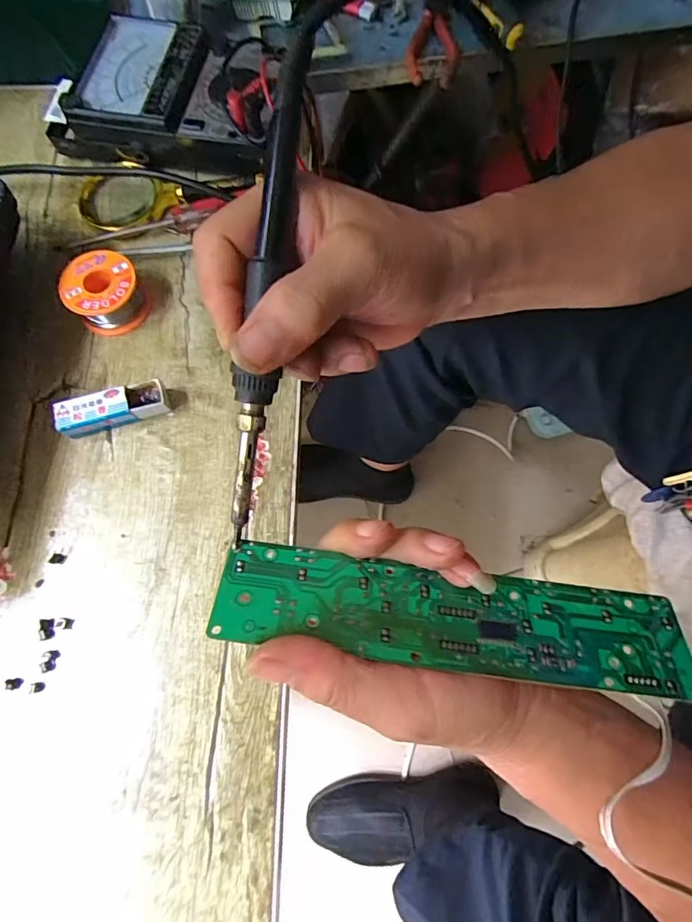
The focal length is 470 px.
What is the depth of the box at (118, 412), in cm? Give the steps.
Edges: (53, 425), (167, 394)
True size ≈ 8.2 cm
Size in the image = sqrt((167 - 53)^2 + (425 - 394)^2) = 118 px
Depth = focal length * true size / size in the image = 470 * 8.2 / 118 = 32.7 cm
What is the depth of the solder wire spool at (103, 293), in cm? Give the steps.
Edges: (57, 293), (145, 293)
True size ≈ 6.5 cm
Size in the image = 145 - 57 = 88 px
Depth = focal length * true size / size in the image = 470 * 6.5 / 88 = 34.7 cm
